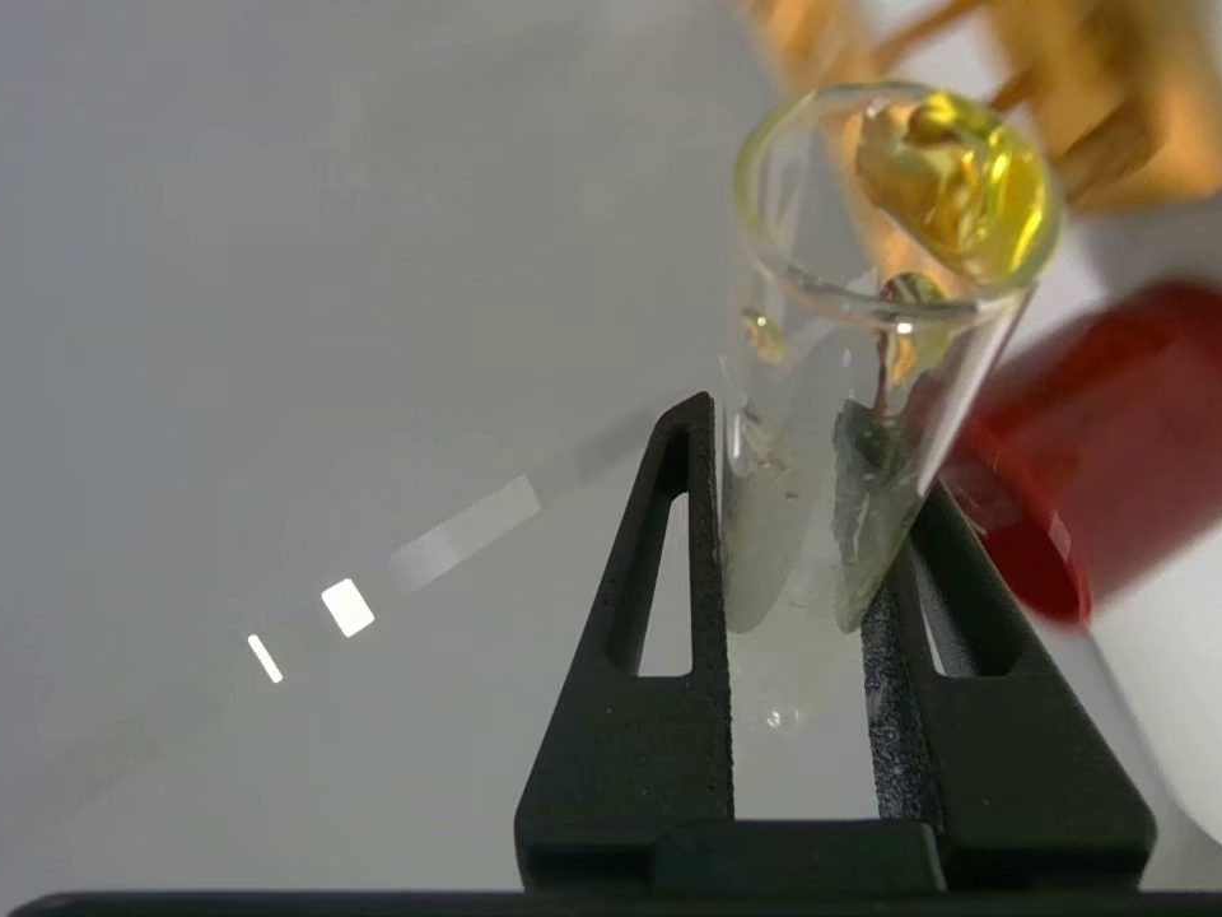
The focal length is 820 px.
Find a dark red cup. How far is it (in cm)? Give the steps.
Position in the image: (1132, 428)
Endpoints: (1051, 335), (1198, 536)
Size in pixels = √((1198 - 1051)² + (536 - 335)²) = 249 px
Real size ≈ 7.1 cm
Depth = focal length · real size / size in pixels = 820 · 7.1 / 249 = 23.4 cm
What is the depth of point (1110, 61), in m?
0.212
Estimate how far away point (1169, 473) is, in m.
0.222
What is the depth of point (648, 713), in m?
0.078
